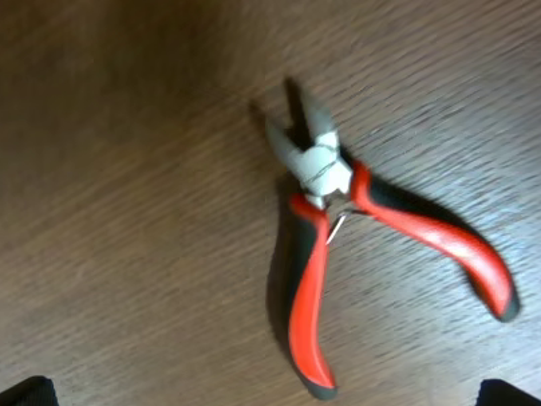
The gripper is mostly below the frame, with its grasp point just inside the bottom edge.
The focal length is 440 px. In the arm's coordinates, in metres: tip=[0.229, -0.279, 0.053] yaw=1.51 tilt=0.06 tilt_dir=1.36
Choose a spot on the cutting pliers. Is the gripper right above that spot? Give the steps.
Cutting pliers: at (335, 176)
Where the gripper would land: (251, 264)
Error right in the image ≈ 0.025 m
Error up in the image ≈ 0.035 m
Image right, in the arm's axes = (cos(yaw), sin(yaw)) = (cos(1.51), sin(1.51)) = (0.061, 0.998)
Image up, in the arm's axes = (-sin(yaw), cos(yaw)) = (-0.998, 0.061)
Move = error right · image right + error up · image up = 0.025 · (0.061, 0.998) + 0.035 · (-0.998, 0.061) = (-0.033, 0.027) m
New position = tip + move = (0.229, -0.279) + (-0.033, 0.027) = (0.196, -0.252) m
Distance to move = √((-0.033)² + 0.027²) = 0.043 m
Lined up (within 0.02 m)? 0.043 ≥ 0.02, so no
